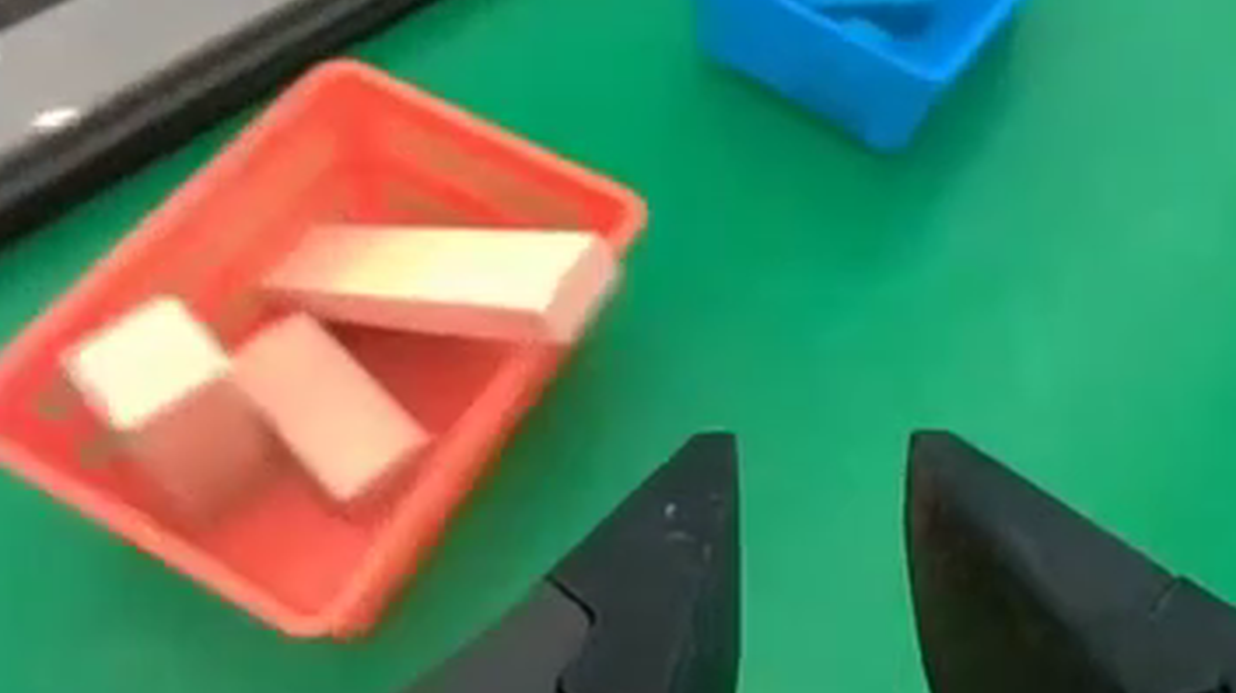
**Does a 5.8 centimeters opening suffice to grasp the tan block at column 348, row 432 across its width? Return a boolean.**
true

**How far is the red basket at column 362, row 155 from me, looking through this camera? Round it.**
roughly 37 centimeters

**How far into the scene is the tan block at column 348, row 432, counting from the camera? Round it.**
roughly 32 centimeters

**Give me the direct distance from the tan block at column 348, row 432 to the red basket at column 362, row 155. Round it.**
roughly 10 centimeters

